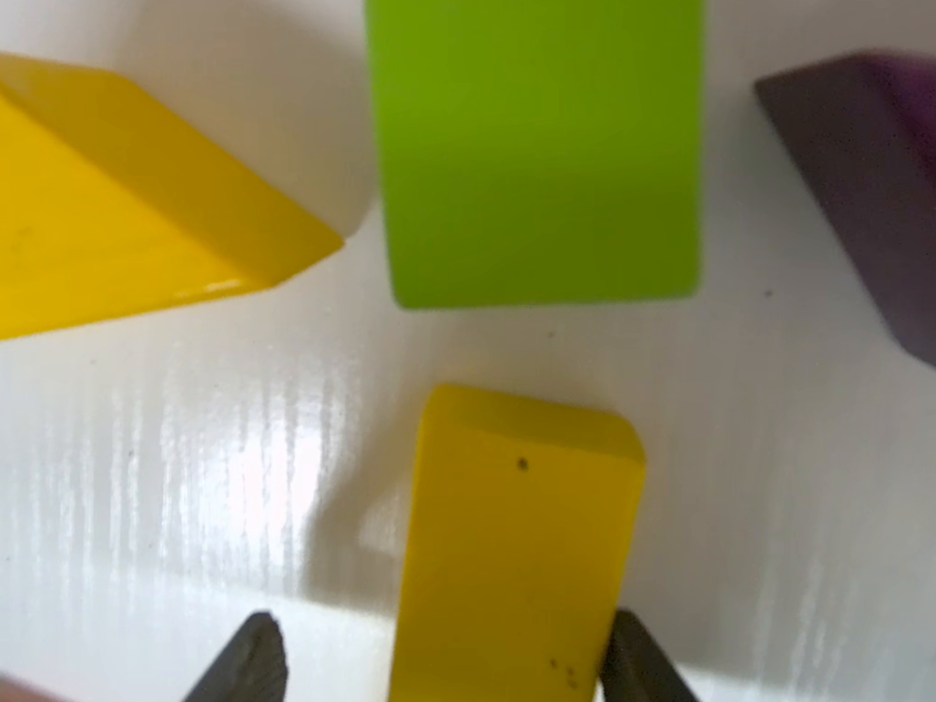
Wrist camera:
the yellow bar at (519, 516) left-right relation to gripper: Right
